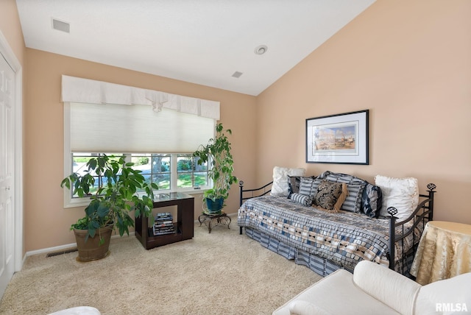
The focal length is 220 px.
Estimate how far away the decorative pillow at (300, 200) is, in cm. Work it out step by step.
Endpoints: (290, 195), (312, 202)
True size ≈ 31.9 cm
Apparent size = √((312 − 290)² + (202 − 195)²) = 23 px
Distance from the camera = focal length × true size / apparent size = 220 × 31.9 / 23 = 305.1 cm
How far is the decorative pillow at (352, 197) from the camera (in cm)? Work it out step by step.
Endpoints: (356, 182), (350, 211)
True size ≈ 37.0 cm
Apparent size = √((356 − 350)² + (211 − 182)²) = 30 px
Distance from the camera = focal length × true size / apparent size = 220 × 37.0 / 30 = 271.3 cm
